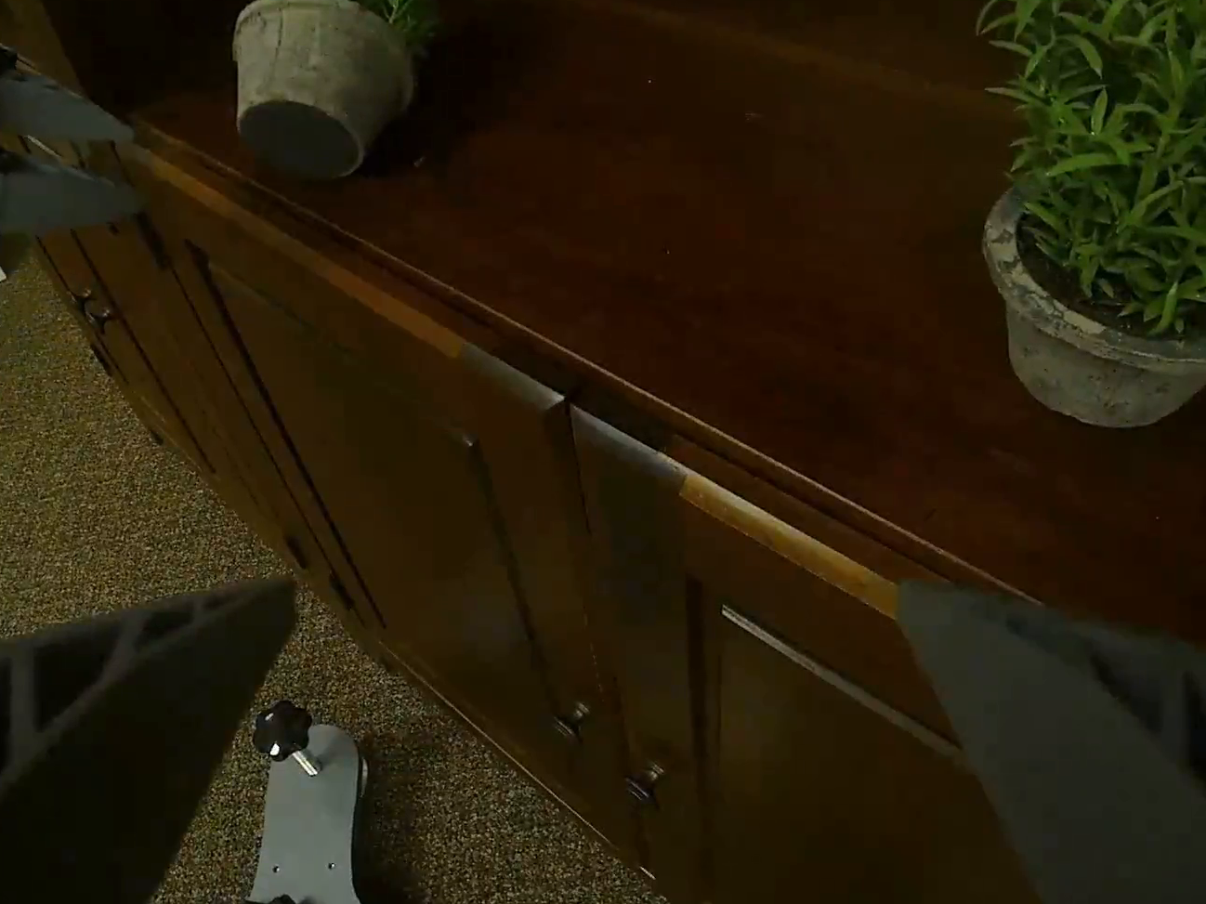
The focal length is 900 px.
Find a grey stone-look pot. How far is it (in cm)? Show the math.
Pixel: (326, 66)
Opposite edges: (238, 90), (416, 79)
Size in the image = sqrt((416 - 238)^2 + (90 - 79)^2) = 178 px
Real size: about 9.0 cm
Depth = focal length * real size / size in the image = 900 * 9.0 / 178 = 45.5 cm
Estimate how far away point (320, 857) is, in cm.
85.3
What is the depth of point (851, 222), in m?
0.411
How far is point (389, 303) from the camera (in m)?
0.422
